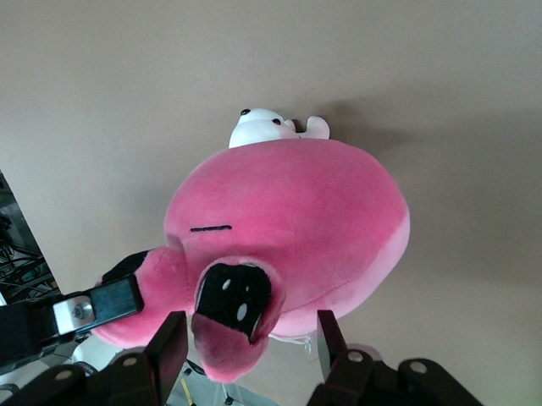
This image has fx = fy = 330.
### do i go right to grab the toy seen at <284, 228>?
Yes

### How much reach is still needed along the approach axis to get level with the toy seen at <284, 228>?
2.8 in forward.

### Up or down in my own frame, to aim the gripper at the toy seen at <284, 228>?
Up.

